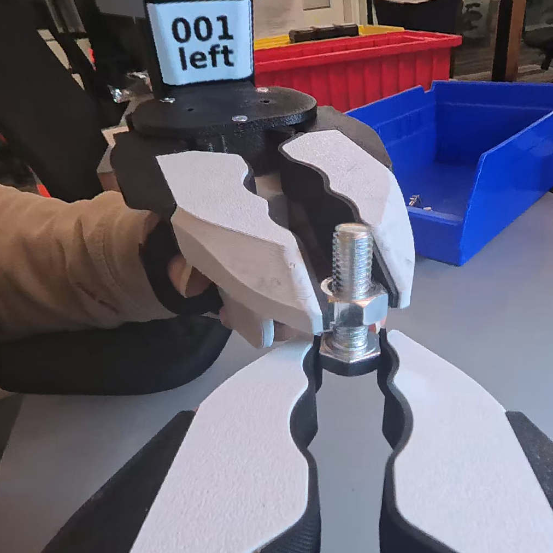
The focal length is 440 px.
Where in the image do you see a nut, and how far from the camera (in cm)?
(352, 310), 10.6 cm

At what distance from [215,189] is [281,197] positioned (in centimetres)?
4.7

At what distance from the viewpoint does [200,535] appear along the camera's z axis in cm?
6.5

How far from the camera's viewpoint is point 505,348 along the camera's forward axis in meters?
0.29

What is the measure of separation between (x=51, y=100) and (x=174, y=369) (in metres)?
1.13

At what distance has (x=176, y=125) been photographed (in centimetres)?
18.0

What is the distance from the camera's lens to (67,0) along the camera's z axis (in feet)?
9.40

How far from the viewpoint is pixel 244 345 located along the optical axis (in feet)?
1.18

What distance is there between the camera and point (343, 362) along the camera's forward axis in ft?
0.37

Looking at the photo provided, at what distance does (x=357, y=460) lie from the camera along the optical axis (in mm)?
236

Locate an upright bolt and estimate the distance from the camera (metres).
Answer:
[352, 262], 0.103 metres

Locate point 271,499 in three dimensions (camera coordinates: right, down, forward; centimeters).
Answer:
(-0.1, 3.8, 7.0)

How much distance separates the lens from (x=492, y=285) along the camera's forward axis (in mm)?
367

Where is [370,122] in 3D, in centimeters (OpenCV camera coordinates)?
(12.2, -17.7, 57.2)
